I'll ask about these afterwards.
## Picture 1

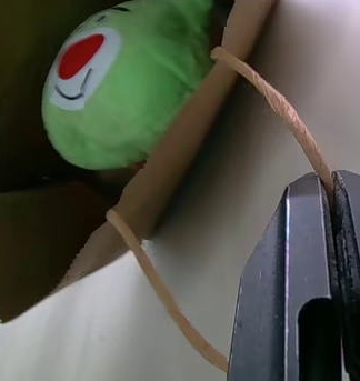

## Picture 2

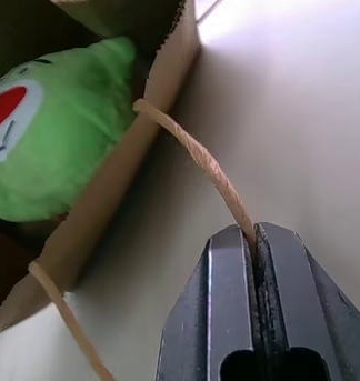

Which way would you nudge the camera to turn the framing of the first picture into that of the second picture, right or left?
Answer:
Right.
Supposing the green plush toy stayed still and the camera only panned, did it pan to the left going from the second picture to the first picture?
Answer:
Yes.
